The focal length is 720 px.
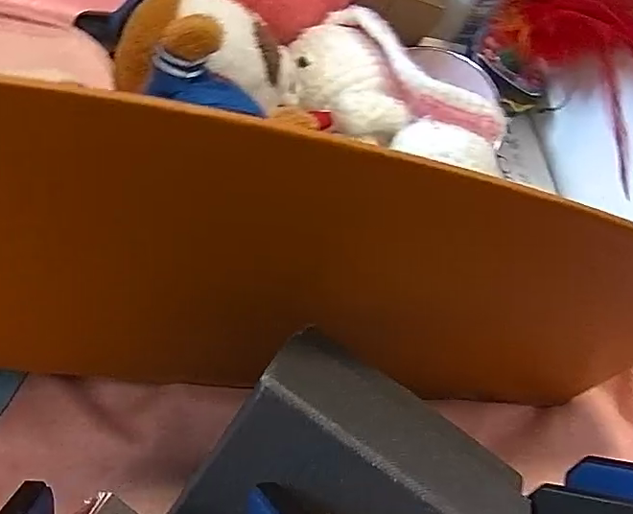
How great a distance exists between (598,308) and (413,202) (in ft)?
0.310

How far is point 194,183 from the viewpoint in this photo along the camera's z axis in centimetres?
13.3

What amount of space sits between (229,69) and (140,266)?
0.259 feet

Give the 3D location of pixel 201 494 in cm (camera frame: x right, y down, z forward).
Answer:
(-2.5, 5.4, 15.4)

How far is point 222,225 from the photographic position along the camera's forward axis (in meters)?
0.147

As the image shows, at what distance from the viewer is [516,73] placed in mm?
316

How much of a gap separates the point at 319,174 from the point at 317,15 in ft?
0.492

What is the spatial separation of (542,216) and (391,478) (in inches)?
2.66

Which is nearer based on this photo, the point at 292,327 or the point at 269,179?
the point at 269,179

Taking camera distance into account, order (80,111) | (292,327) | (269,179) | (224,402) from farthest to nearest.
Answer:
(224,402) → (292,327) → (269,179) → (80,111)

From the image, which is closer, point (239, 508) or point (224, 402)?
point (239, 508)

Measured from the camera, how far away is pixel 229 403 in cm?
22.6

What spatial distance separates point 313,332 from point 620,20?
0.634 ft

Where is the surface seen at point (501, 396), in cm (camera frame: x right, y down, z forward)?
(7.3, 5.2, 26.8)

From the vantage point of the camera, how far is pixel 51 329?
0.175 m

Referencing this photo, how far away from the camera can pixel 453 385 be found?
0.820 ft

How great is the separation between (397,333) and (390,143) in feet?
0.210

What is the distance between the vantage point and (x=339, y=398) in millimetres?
155

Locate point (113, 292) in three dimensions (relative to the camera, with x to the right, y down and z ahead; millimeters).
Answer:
(-48, 8, 164)

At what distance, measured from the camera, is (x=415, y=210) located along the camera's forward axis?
0.152m

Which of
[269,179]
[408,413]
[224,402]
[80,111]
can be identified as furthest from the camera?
[224,402]

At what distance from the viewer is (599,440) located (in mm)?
288

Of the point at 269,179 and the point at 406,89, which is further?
the point at 406,89
